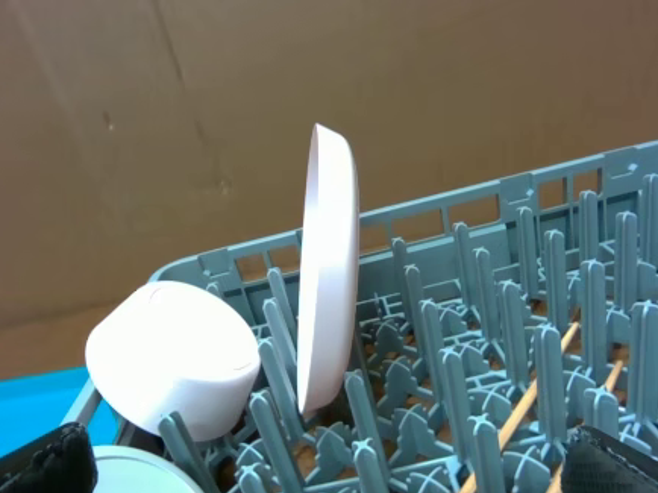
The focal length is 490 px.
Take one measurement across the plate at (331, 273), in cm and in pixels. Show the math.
True size ≈ 15.0 cm
Edges: (321, 408), (336, 132)
Size in the image = √((336 − 321)² + (408 − 132)²) = 276 px
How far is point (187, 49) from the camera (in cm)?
53.5
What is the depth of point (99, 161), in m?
0.591
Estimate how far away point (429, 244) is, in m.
0.453
